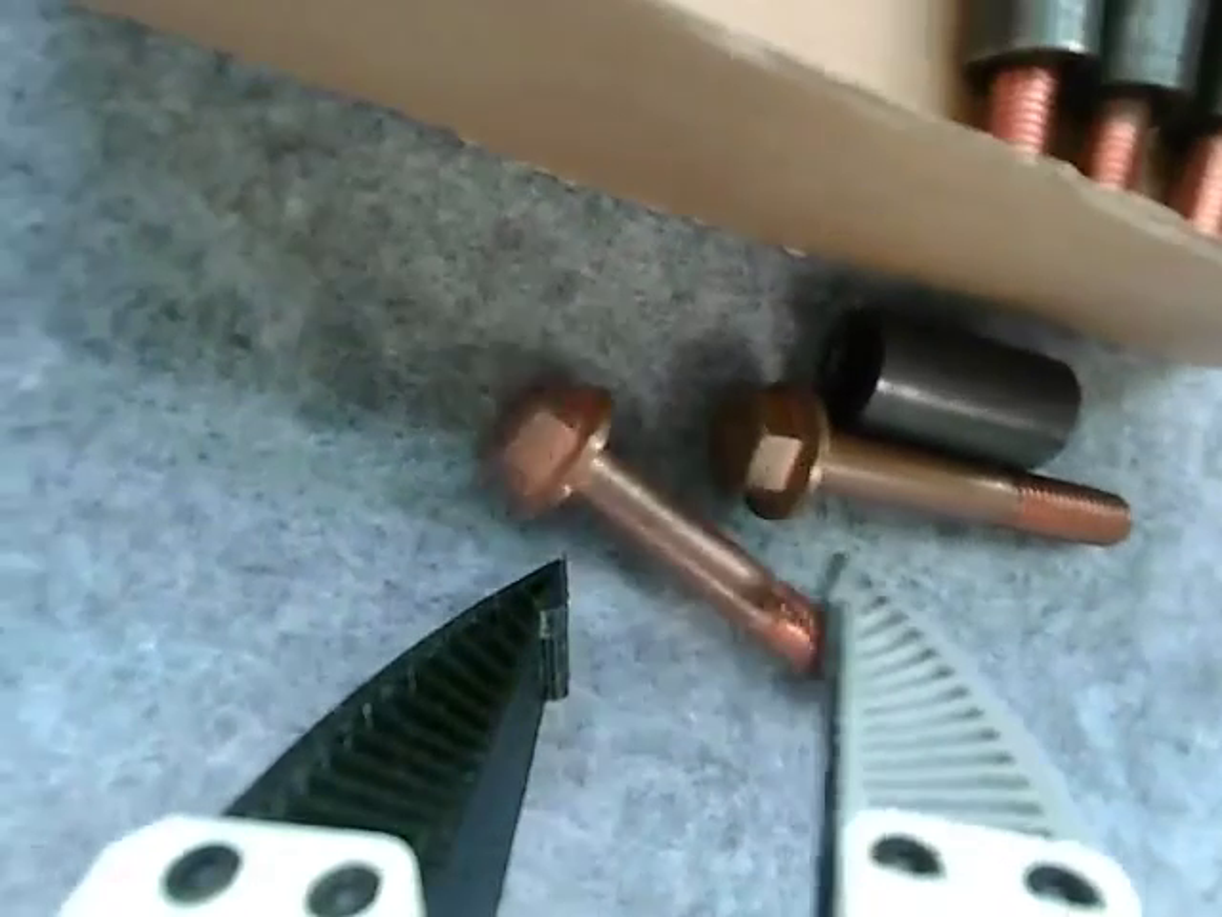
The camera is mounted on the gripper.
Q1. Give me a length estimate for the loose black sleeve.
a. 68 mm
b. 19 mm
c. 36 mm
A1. c.

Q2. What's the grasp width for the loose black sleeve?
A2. 17 mm

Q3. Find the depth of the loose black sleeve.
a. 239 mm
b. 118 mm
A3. b.

